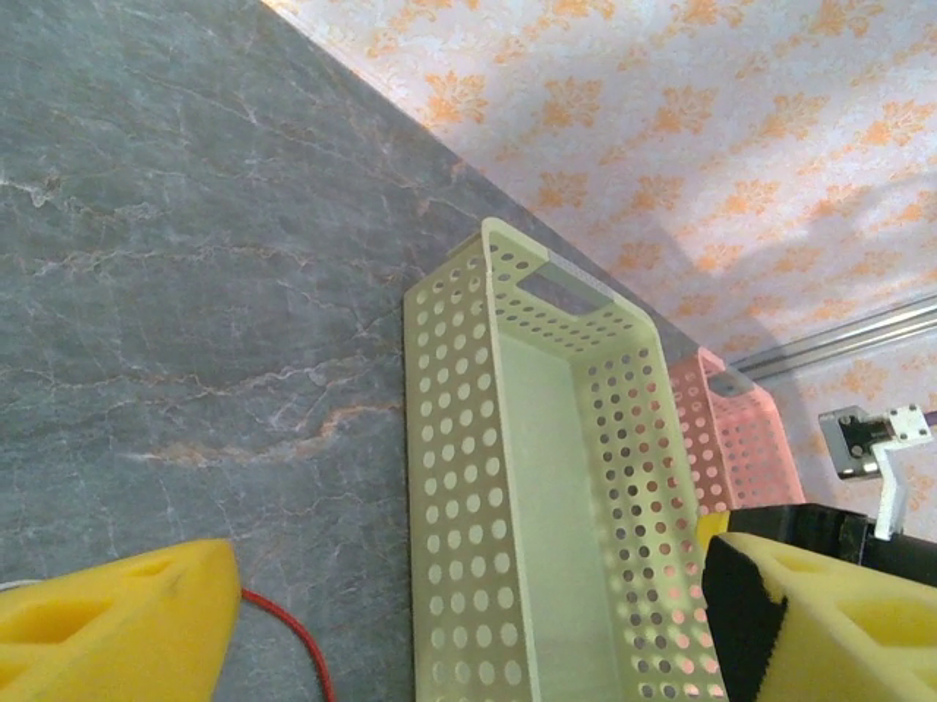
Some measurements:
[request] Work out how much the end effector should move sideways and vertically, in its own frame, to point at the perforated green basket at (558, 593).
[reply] right by 6.0 cm; down by 23.7 cm
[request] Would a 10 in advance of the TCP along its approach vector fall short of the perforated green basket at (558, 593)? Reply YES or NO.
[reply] NO
